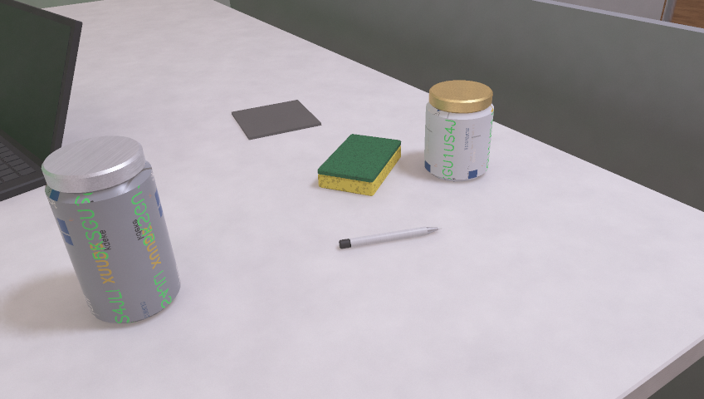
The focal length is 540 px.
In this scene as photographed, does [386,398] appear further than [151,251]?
No

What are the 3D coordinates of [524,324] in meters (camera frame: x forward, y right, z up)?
(0.436, 0.138, -0.100)

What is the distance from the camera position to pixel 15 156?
71.5 centimetres

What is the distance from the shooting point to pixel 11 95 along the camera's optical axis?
75.7 cm

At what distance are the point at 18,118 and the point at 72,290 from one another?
14.44 inches

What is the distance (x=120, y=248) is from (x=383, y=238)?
9.42 inches

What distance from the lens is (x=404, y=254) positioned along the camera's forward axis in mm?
522

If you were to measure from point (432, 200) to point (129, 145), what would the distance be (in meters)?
0.322

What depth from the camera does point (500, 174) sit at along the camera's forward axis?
0.651 metres

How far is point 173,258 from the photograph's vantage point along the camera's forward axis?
467 millimetres

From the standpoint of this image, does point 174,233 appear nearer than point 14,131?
Yes

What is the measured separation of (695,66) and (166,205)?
0.656 metres

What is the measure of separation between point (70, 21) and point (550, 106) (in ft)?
2.279

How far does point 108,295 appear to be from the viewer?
0.432m

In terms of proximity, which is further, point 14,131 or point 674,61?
point 14,131

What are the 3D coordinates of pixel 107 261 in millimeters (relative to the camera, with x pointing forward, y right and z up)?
(415, -186, -47)

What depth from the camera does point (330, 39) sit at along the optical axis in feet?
4.655

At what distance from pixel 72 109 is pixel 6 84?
0.130 meters

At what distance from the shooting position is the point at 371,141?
2.252 ft

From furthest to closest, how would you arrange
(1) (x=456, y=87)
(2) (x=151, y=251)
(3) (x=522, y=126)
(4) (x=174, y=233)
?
(3) (x=522, y=126), (1) (x=456, y=87), (4) (x=174, y=233), (2) (x=151, y=251)

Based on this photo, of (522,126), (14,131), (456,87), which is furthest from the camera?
(522,126)

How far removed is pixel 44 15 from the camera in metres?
0.691

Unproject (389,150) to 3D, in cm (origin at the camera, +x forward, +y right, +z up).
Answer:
(66.4, 4.6, 6.0)
